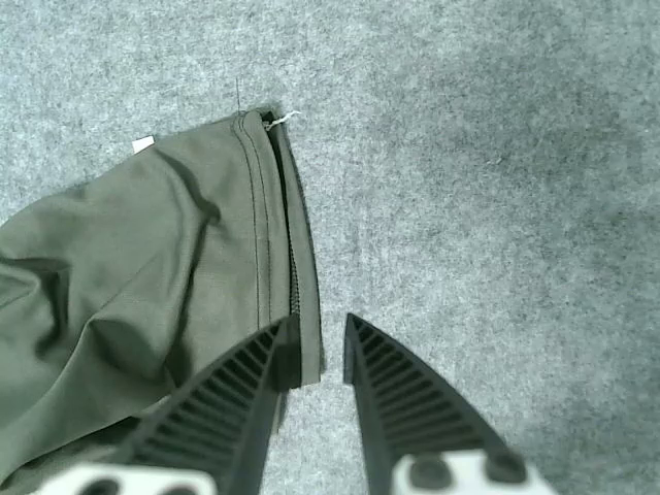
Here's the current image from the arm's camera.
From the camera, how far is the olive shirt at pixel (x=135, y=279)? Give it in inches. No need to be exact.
10 inches.

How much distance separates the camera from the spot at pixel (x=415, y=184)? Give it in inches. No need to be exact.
10 inches.

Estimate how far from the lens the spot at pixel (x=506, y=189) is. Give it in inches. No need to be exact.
10 inches.

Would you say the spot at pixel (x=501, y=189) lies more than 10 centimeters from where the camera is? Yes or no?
Yes.

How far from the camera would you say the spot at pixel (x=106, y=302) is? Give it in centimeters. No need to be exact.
27 centimeters.

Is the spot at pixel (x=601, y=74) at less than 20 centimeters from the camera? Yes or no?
No.

